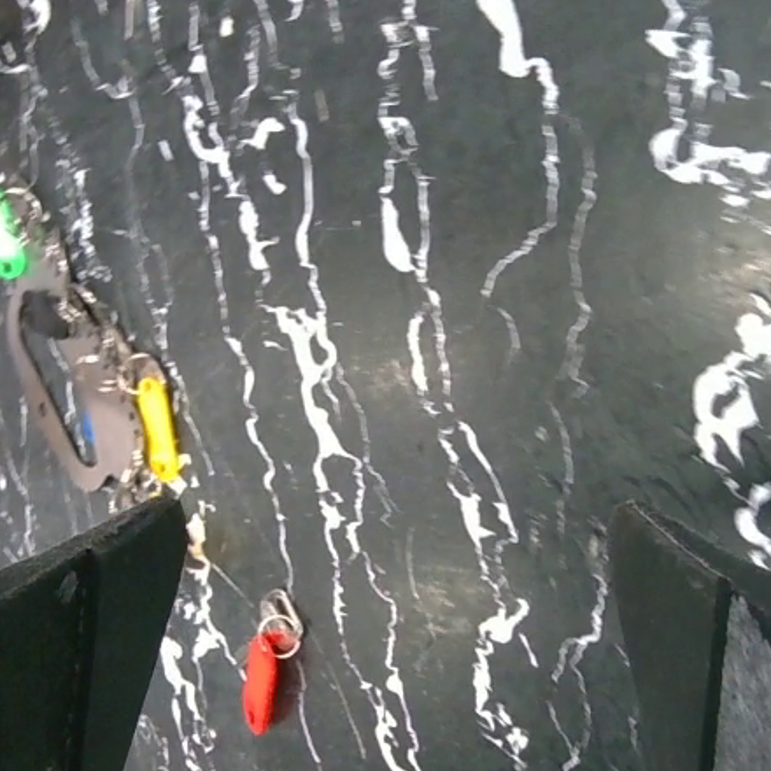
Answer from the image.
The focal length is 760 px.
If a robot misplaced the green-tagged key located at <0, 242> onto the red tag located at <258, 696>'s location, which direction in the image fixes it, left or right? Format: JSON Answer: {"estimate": "left"}
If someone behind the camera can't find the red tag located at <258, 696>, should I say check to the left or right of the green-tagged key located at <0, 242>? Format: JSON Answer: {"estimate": "right"}
